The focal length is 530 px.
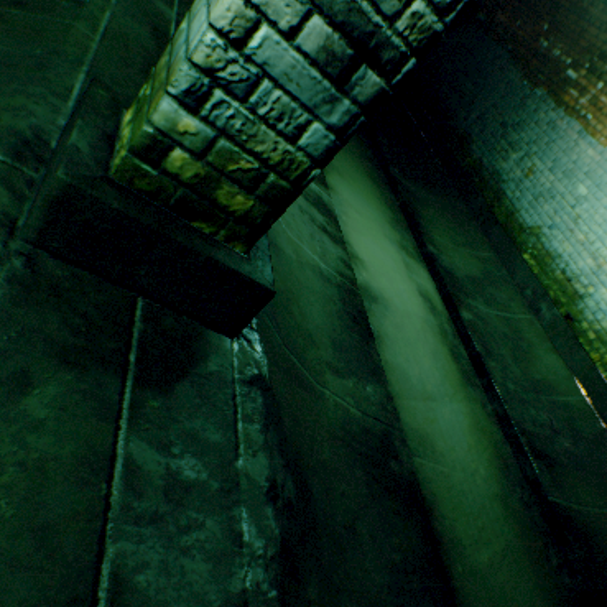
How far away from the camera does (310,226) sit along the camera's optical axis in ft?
12.6

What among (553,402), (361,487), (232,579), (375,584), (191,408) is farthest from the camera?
(553,402)

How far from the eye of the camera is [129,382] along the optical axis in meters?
1.37

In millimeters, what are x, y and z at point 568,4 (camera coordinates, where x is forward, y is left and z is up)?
(8101, -4093, 4543)

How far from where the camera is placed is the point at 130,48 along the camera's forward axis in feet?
9.36

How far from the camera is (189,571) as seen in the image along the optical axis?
1102mm

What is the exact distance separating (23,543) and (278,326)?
1.42 meters

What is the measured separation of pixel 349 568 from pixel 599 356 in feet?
15.3

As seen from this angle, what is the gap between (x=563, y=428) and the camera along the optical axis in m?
4.56

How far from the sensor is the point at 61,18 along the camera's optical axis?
8.60 feet

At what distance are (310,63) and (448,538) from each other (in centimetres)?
235

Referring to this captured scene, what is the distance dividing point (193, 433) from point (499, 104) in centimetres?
879

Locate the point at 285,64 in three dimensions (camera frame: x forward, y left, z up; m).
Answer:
(1.35, 0.03, 0.56)

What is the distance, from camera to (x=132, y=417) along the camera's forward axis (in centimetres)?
130

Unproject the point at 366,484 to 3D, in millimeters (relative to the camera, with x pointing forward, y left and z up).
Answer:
(2216, -278, -798)

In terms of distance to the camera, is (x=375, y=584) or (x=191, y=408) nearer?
(x=191, y=408)

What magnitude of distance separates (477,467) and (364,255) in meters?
2.13

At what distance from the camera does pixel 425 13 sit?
1.30 metres

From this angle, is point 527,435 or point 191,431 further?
point 527,435

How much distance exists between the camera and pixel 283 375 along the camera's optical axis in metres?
2.04

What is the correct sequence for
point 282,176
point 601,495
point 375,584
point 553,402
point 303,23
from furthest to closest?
point 553,402 → point 601,495 → point 375,584 → point 282,176 → point 303,23

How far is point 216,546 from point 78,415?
0.42 metres
